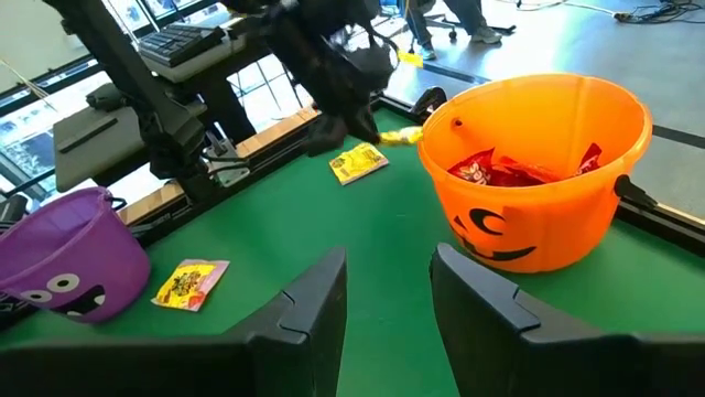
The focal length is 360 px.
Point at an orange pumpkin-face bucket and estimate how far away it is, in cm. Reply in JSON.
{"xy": [530, 229], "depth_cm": 28.4}
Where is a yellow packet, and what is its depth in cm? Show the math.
Position in the image: (364, 160)
Edge pixels: (333, 174), (379, 151)
Size in the image = sqrt((379 - 333)^2 + (174 - 151)^2) = 51 px
Physical size ≈ 8.2 cm
Distance = focal length * physical size / size in the image = 360 * 8.2 / 51 = 57.9 cm
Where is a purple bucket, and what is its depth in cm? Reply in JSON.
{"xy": [74, 260], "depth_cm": 40.1}
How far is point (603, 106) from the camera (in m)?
0.321
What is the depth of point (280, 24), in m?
0.373
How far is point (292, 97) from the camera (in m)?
3.154
